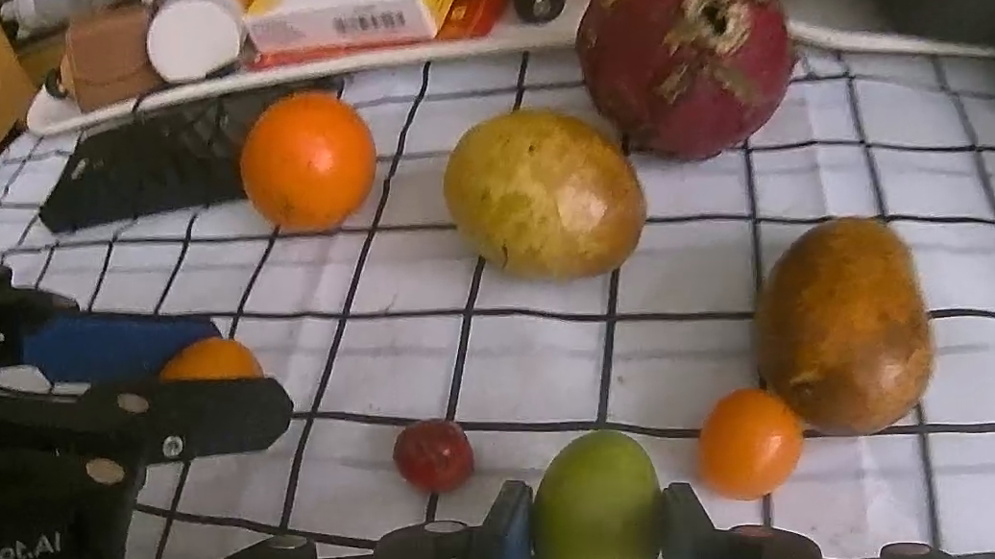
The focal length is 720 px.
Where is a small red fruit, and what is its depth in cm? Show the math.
Pixel: (434, 455)
Edge pixels: (416, 422), (451, 492)
Span in pixels = sqrt((451 - 416)^2 + (492 - 422)^2) = 78 px
Actual span ≈ 2.2 cm
Distance from the camera = focal length * actual span / span in pixels = 720 * 2.2 / 78 = 20.3 cm
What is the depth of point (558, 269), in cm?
21.2
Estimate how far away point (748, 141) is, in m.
0.26
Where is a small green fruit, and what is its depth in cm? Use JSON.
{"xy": [597, 529], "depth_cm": 12.7}
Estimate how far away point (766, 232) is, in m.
0.24
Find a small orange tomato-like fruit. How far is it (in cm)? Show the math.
Pixel: (748, 443)
Edge pixels: (716, 494), (780, 398)
Span in pixels = sqrt((780 - 716)^2 + (494 - 398)^2) = 115 px
Actual span ≈ 3.0 cm
Distance from the camera = focal length * actual span / span in pixels = 720 * 3.0 / 115 = 18.8 cm
